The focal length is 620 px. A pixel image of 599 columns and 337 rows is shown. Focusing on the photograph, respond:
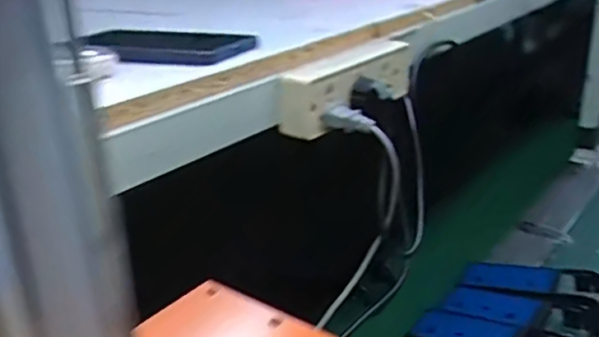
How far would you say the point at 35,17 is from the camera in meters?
0.177

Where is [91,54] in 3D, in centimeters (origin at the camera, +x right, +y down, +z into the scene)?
(-15.9, -8.7, 47.5)

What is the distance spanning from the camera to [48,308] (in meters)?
0.200

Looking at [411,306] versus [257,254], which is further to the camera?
[411,306]

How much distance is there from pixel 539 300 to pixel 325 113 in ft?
1.905

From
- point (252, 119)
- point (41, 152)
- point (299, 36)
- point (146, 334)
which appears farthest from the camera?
point (299, 36)

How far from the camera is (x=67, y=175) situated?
191 millimetres

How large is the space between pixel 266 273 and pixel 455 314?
40.1 cm

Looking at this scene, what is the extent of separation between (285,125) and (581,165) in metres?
1.186

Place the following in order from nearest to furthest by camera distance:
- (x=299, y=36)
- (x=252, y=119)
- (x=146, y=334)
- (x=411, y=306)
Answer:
(x=146, y=334), (x=252, y=119), (x=299, y=36), (x=411, y=306)

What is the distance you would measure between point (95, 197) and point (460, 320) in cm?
77.9

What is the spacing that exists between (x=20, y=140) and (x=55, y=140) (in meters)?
0.010

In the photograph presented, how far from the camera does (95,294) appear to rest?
0.203 m

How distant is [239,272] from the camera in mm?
629

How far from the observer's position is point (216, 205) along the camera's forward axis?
60.2 centimetres

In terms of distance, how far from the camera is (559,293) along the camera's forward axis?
921 mm

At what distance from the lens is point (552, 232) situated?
3.772 ft

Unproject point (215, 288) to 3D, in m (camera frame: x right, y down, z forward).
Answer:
(-0.051, 0.072, 0.372)

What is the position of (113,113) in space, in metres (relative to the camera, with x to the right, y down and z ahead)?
(-0.117, -0.034, 0.389)

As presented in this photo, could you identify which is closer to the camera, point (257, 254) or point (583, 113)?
point (257, 254)

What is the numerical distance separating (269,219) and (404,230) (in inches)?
6.96

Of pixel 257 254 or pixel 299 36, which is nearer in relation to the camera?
pixel 257 254

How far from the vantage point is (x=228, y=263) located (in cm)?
62.8
